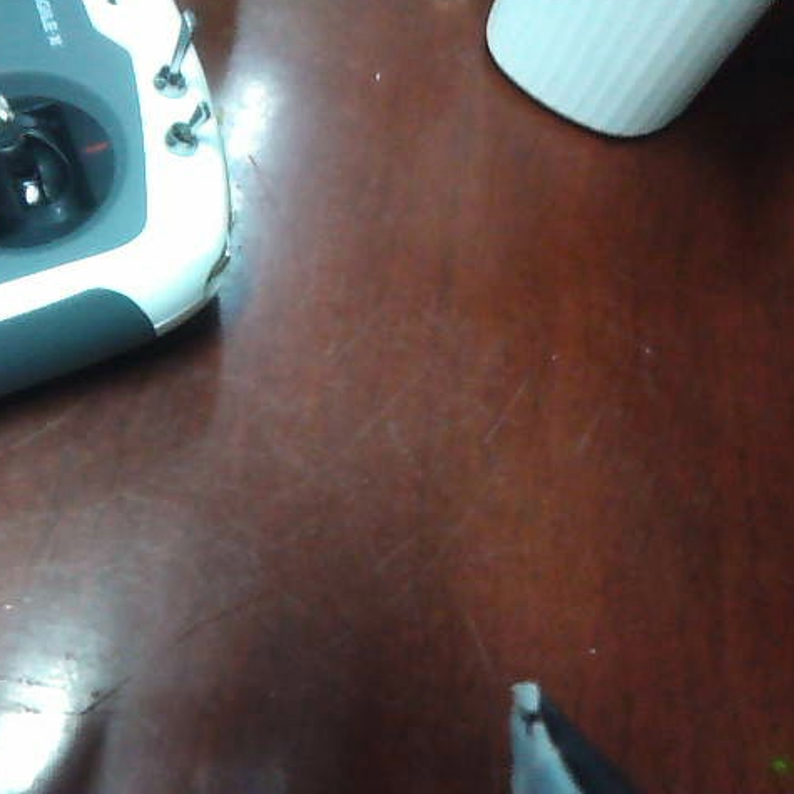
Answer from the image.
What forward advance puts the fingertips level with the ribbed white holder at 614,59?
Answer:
0.226 m
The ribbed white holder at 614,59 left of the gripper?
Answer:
No
